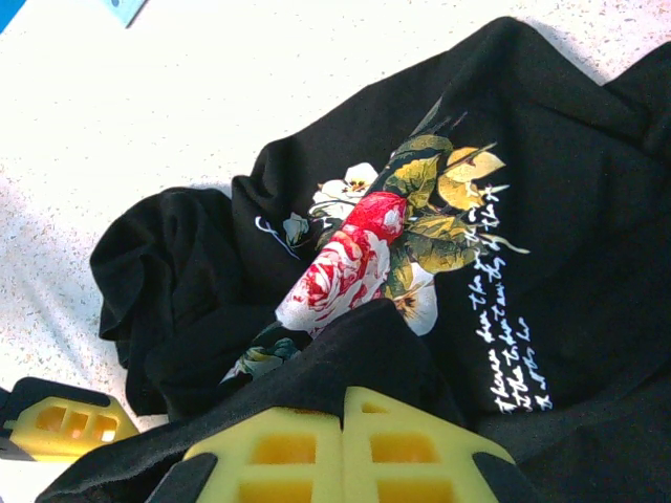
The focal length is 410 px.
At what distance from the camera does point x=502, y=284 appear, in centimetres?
Around 20 centimetres

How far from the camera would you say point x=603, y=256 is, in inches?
Around 8 inches

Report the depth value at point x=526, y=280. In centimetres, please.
Around 20 centimetres

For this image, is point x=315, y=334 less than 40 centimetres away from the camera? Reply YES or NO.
YES

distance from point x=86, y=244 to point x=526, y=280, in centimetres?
Around 33 centimetres

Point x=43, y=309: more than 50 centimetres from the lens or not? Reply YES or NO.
NO

